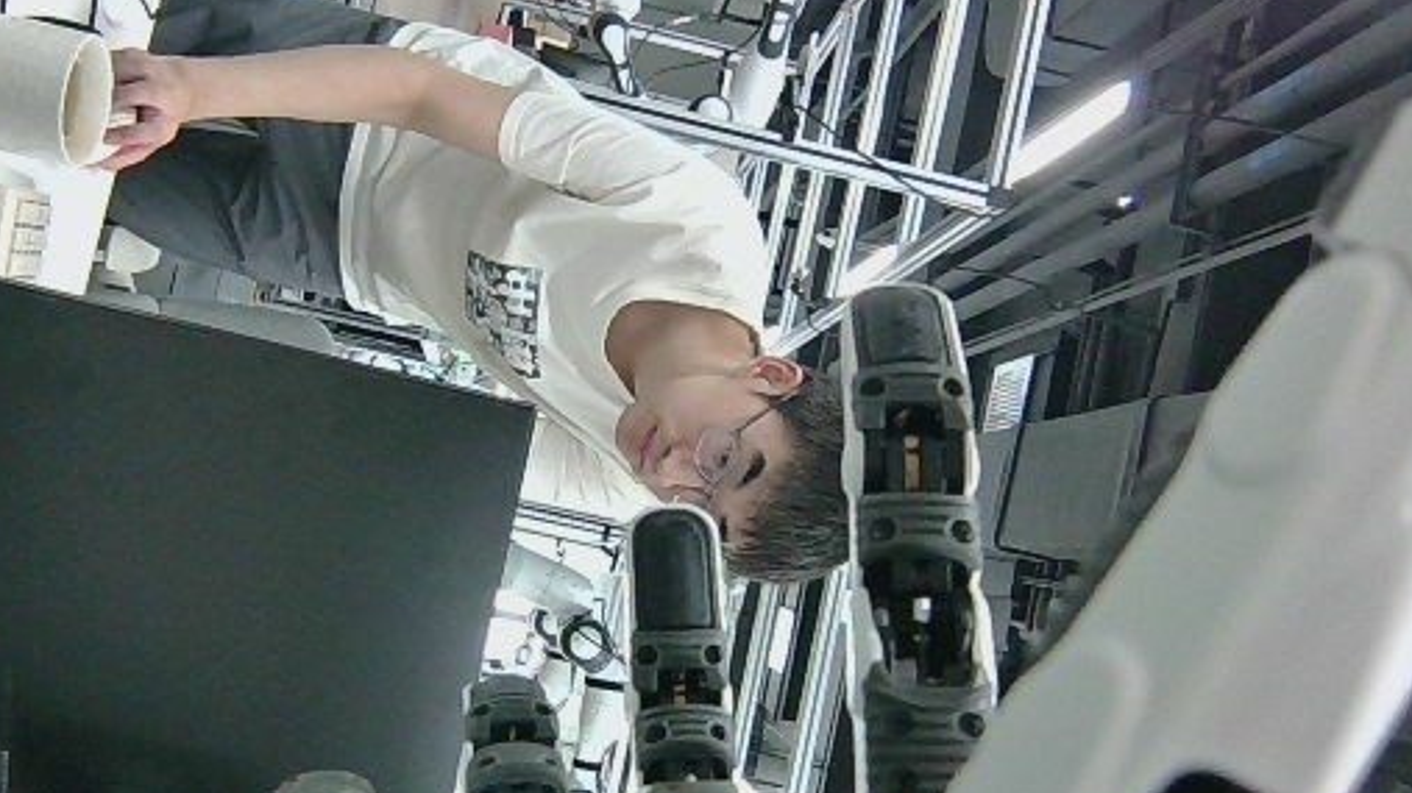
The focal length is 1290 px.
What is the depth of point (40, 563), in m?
0.62
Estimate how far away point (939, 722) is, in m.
0.18
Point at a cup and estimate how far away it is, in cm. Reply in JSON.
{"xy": [37, 84], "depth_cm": 79.1}
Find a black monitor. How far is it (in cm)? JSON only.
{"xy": [190, 555], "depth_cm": 61.8}
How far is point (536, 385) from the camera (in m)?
1.51
